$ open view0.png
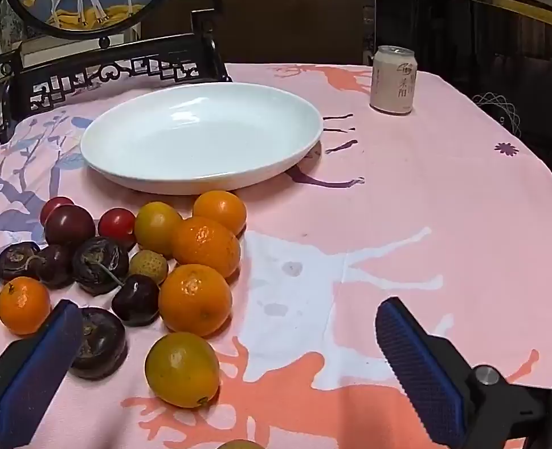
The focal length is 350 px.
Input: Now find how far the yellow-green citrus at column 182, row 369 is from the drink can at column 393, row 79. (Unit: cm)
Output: The direct distance between the drink can at column 393, row 79 and the yellow-green citrus at column 182, row 369 works out to 43.8 centimeters.
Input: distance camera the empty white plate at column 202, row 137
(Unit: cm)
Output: The empty white plate at column 202, row 137 has a depth from the camera of 38.1 centimeters.
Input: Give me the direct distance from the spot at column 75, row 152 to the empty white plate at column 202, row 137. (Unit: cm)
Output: A string stretched from the spot at column 75, row 152 to the empty white plate at column 202, row 137 would measure 15.5 centimeters.
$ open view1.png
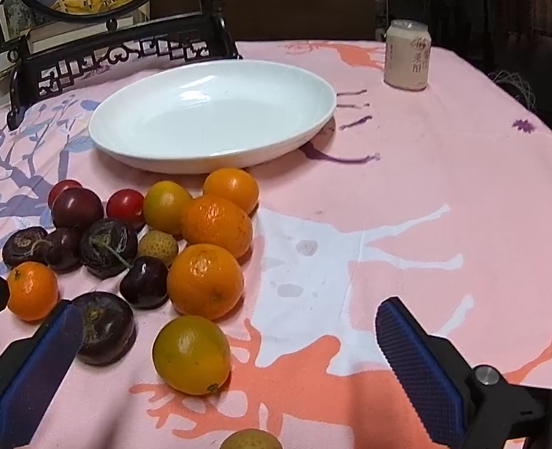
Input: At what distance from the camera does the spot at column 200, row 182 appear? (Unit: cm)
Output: The camera depth at the spot at column 200, row 182 is 28.2 centimeters.
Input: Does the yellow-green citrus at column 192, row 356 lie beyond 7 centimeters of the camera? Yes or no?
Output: Yes
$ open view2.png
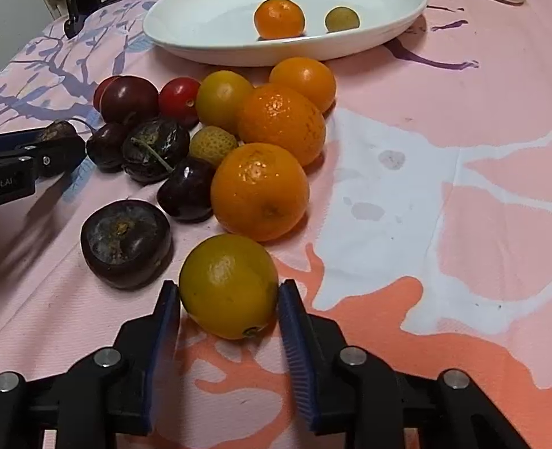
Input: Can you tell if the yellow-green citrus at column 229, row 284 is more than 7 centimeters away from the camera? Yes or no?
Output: Yes
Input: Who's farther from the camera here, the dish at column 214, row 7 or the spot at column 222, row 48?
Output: Between the dish at column 214, row 7 and the spot at column 222, row 48, the more distant from the lens is the dish at column 214, row 7.
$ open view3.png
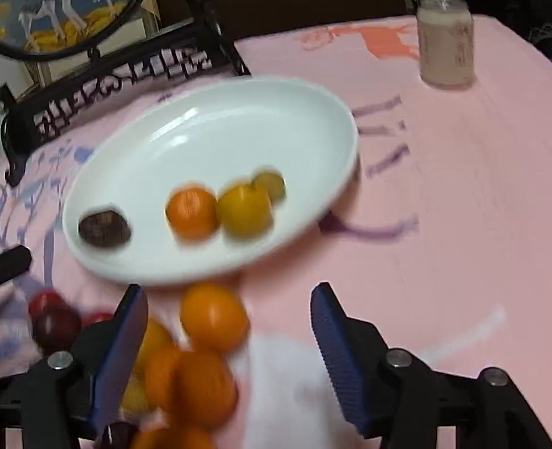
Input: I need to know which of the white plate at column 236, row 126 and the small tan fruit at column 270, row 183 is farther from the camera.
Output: Between the white plate at column 236, row 126 and the small tan fruit at column 270, row 183, the more distant from the lens is the white plate.
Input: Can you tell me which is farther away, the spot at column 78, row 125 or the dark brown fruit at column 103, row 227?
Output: Of the two, the spot at column 78, row 125 and the dark brown fruit at column 103, row 227, the farther is the spot at column 78, row 125.
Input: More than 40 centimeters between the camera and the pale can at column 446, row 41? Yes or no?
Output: No
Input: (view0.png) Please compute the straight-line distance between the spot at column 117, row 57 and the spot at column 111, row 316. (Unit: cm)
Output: The spot at column 117, row 57 and the spot at column 111, row 316 are 47.6 centimeters apart.
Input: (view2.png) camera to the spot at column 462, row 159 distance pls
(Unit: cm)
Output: From the look of it, the spot at column 462, row 159 is 16.5 centimeters from the camera.
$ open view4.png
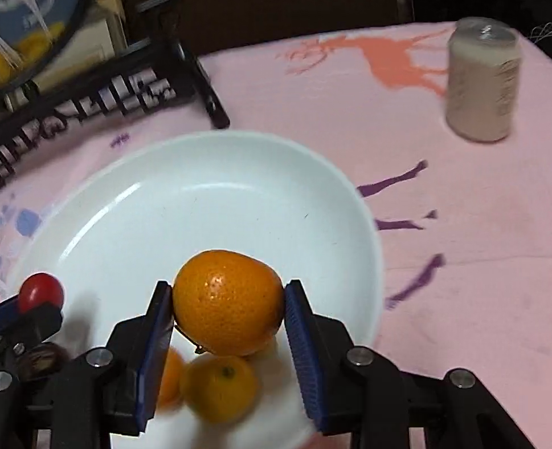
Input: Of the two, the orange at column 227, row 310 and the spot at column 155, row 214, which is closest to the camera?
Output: Of the orange at column 227, row 310 and the spot at column 155, row 214, the one in front from the camera's view is the orange at column 227, row 310.
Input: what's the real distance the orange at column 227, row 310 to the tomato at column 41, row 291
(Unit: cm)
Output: Taking depth into account, the orange at column 227, row 310 and the tomato at column 41, row 291 are 12.8 centimeters apart.
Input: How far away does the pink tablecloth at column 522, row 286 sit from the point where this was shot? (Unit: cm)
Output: Relative to the camera, the pink tablecloth at column 522, row 286 sits at a depth of 17.2 centimeters.
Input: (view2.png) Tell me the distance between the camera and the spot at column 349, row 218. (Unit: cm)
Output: The spot at column 349, row 218 sits 15.5 centimeters from the camera.
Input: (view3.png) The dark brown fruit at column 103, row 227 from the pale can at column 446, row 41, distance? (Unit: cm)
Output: Straight-line distance, the dark brown fruit at column 103, row 227 to the pale can at column 446, row 41: 36.0 centimeters.
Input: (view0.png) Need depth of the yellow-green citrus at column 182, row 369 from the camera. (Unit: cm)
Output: The camera is separated from the yellow-green citrus at column 182, row 369 by 14.5 centimeters.
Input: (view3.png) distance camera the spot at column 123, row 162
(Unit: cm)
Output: Measured from the camera, the spot at column 123, row 162 is 33.4 centimeters away.
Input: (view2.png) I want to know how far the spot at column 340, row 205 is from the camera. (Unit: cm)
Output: The camera is separated from the spot at column 340, row 205 by 16.0 centimeters.
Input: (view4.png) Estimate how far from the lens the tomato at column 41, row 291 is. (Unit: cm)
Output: Looking through the camera, the tomato at column 41, row 291 is about 16.5 centimeters away.
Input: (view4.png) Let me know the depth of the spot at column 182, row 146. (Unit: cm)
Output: From the lens, the spot at column 182, row 146 is about 27.3 centimeters away.
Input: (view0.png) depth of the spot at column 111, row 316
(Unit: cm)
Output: From where the picture was taken, the spot at column 111, row 316 is about 17.8 centimeters away.
